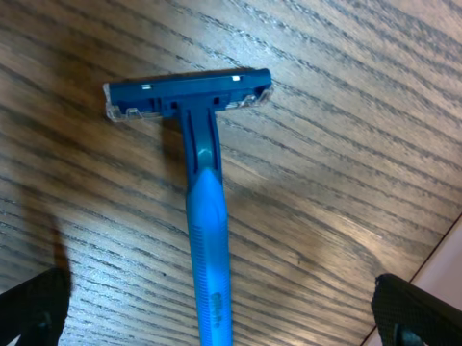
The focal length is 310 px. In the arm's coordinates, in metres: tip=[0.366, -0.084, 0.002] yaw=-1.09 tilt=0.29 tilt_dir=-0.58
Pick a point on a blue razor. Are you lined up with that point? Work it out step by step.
Blue razor: at (184, 97)
Going straight down, the gripper lands at: (219, 284)
Offset right in the image ~ -0.009 m
Offset up in the image ~ 0.056 m
Image right, in the arm's axes = (cos(yaw), sin(yaw)) = (cos(-1.09), sin(-1.09)) = (0.462, -0.887)
Image up, in the arm's axes = (-sin(yaw), cos(yaw)) = (0.887, 0.462)
Move = offset right * image right + offset up * image up = -0.009 * (0.462, -0.887) + 0.056 * (0.887, 0.462) = (0.046, 0.034) m
Goal = tip + move = (0.366, -0.084) + (0.046, 0.034) = (0.412, -0.050) m
Length of the move = sqrt(0.046**2 + 0.034**2) = 0.057 m
Lined up (within 0.02 m)? 0.057 >= 0.02, so no
